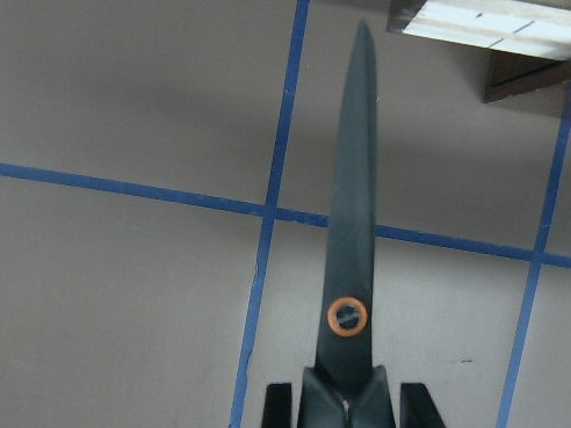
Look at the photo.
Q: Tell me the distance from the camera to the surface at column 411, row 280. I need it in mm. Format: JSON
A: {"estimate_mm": 464}
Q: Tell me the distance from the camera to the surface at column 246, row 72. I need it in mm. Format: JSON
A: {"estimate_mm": 439}
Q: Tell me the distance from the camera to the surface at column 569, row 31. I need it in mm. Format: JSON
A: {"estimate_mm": 279}
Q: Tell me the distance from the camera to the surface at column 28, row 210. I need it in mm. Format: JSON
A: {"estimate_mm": 443}
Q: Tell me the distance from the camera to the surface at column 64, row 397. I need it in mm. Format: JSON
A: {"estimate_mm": 461}
